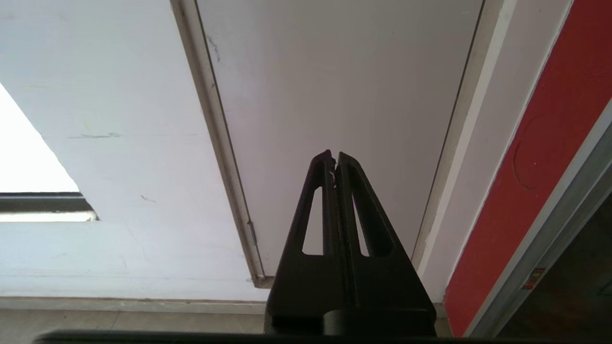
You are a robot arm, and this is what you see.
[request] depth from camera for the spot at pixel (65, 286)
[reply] 118.5 cm from the camera.
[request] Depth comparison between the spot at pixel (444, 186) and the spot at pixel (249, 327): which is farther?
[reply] It would be the spot at pixel (249, 327).
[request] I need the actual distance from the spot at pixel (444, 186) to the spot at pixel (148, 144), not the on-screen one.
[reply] 73.0 cm
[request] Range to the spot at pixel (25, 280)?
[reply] Its depth is about 117.7 cm.
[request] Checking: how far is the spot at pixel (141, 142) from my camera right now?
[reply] Somewhere near 71.8 cm.
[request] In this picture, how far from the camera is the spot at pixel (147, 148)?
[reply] The spot at pixel (147, 148) sits about 73.0 cm away.
